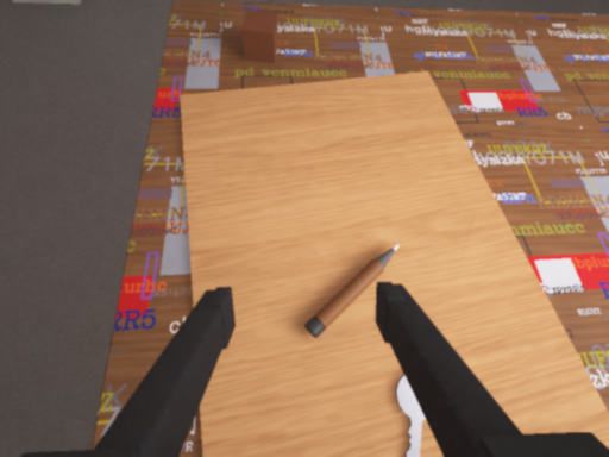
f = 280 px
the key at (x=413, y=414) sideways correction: right: 0.067 m
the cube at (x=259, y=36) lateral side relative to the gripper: left
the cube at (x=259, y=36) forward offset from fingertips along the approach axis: 0.195 m
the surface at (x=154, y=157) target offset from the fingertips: left: 0.126 m / up: 0.062 m / forward: 0.138 m
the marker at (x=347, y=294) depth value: 0.192 m
